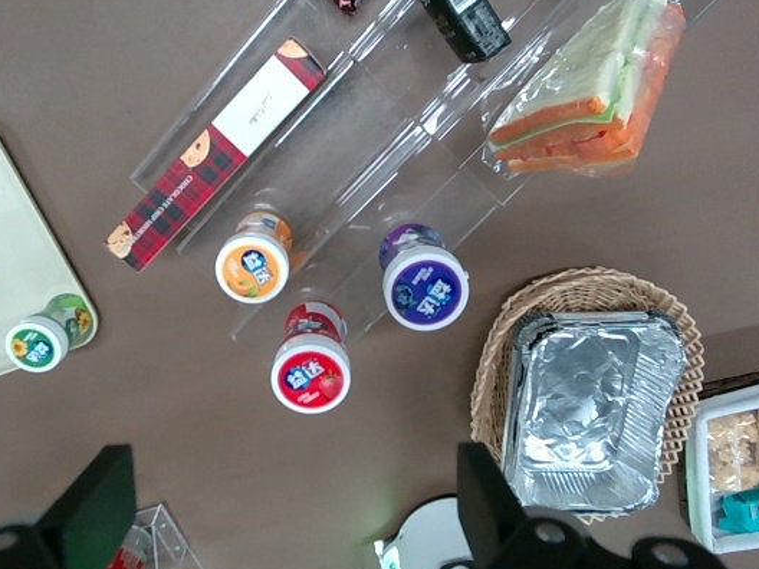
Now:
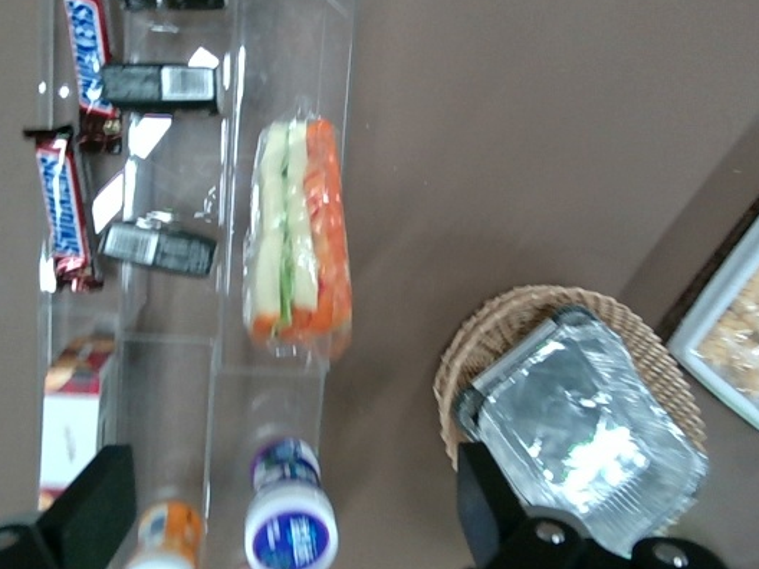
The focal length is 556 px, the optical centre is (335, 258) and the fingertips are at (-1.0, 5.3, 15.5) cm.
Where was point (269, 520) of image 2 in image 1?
[428, 264]
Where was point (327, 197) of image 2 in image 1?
[662, 62]
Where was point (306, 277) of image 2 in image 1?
[628, 103]
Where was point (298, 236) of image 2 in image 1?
[633, 71]
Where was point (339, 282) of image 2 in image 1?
[639, 130]
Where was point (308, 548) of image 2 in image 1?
[436, 303]
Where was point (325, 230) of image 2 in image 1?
[650, 84]
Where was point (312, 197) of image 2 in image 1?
[651, 54]
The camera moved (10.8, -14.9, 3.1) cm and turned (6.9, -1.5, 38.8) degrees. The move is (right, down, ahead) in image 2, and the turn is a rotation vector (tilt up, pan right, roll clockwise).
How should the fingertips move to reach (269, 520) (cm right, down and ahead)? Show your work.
In image 1: (428, 264)
Lens distortion: small
Corrected for the turn = (428, 264) rotated by (-6.9, 1.5, -38.8) degrees = (447, 261)
Shift in y = 261 − 520 = -259 px
Pixels from centre = 261 − 258 = 3 px
Depth = (focal length × move down − pixels from centre × move ahead) / shift = (556 × (-14.9) − 3 × 3.1) / (-259) = (-8284.4 − 9.3) / (-259) = -8293.7 / (-259) = 32.0 cm
Right of the camera ≈ -3.8 cm
Down from the camera ≈ 15.3 cm
Offset = (right, down, depth) − fingertips = (-3.8, 15.3, 32.0) − (-1.0, 5.3, 15.5) = (-2.8, 10.0, 16.5) cm
Between the fingers? no
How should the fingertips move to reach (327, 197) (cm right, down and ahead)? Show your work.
In image 1: (662, 62)
Lens distortion: small
Corrected for the turn = (662, 62) rotated by (-6.9, 1.5, -38.8) degrees = (496, -29)
Shift in y = -29 − 197 = -226 px
Pixels from centre = -29 − 258 = -287 px
Depth = (focal length × move down − pixels from centre × move ahead) / shift = (556 × (-14.9) − (-287) × 3.1) / (-226) = (-8284.4 − (-889.7)) / (-226) = -7394.7 / (-226) = 32.7 cm
Right of the camera = (x − centre x) × depth / focal length = (327 − 335) × 32.7 / 556 = -0.5 cm
Down from the camera = (y − centre y) × depth / focal length = (197 − 258) × 32.7 / 556 = -3.6 cm
Offset = (right, down, depth) − fingertips = (-0.5, -3.6, 32.7) − (-1.0, 5.3, 15.5) = (0.5, -8.9, 17.2) cm
Between the fingers? no
